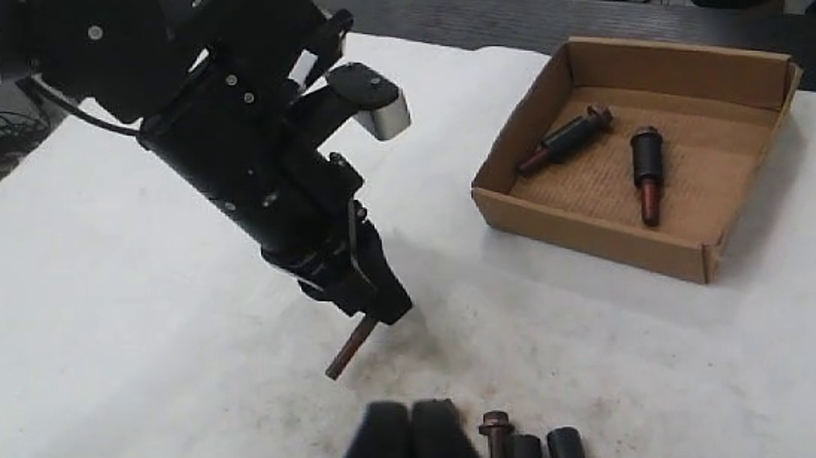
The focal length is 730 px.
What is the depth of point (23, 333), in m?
0.61
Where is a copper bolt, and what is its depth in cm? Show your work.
Pixel: (366, 327)
Endpoints: (329, 376), (372, 318)
Span in the image = √((372 - 329)² + (376 - 318)²) = 72 px
Actual span ≈ 4.7 cm
Distance from the camera = focal length × actual span / span in the image = 730 × 4.7 / 72 = 47.7 cm
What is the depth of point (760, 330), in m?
0.40
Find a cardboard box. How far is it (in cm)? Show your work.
Pixel: (716, 103)
Endpoints: (516, 108), (755, 173)
Span in the image = √((755 - 516)² + (173 - 108)²) = 248 px
Actual span ≈ 16.0 cm
Distance from the camera = focal length × actual span / span in the image = 730 × 16.0 / 248 = 47.1 cm
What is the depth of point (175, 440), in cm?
49.4
